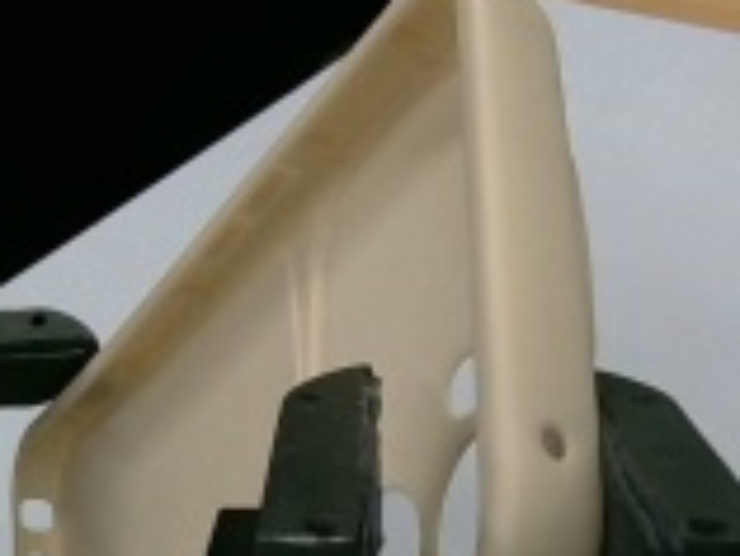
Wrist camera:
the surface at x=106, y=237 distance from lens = 48.3 centimetres
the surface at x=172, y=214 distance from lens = 48.1 centimetres
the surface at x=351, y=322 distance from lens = 16.3 centimetres
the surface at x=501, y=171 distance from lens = 9.8 centimetres
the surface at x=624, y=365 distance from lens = 33.1 centimetres
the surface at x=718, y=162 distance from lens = 39.9 centimetres
